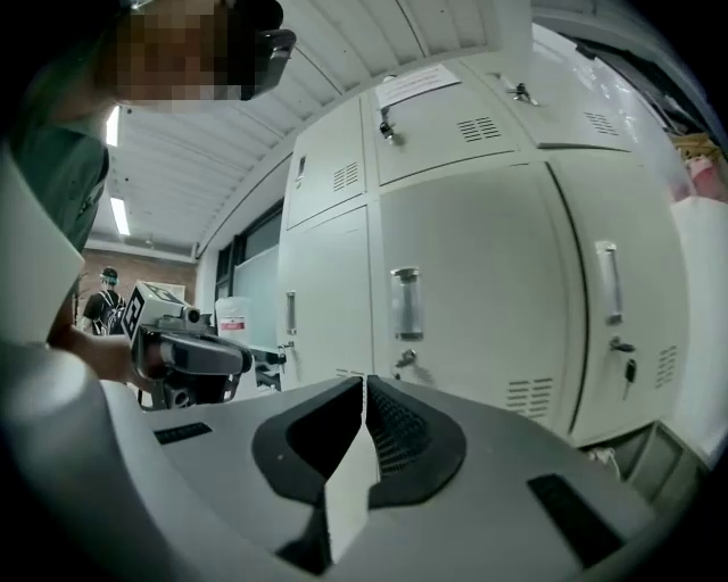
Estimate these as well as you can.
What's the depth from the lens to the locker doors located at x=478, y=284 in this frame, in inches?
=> 8.0 inches or so.
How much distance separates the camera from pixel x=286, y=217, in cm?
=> Pixel x=286, y=217 sits about 44.9 centimetres away.
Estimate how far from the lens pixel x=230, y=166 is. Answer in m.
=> Somewhere near 1.408 metres.
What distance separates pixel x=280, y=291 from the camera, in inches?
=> Depth: 16.8 inches.
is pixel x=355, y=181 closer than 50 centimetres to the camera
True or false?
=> True.
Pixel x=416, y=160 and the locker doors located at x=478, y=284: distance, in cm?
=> I'd say 24.0 centimetres.
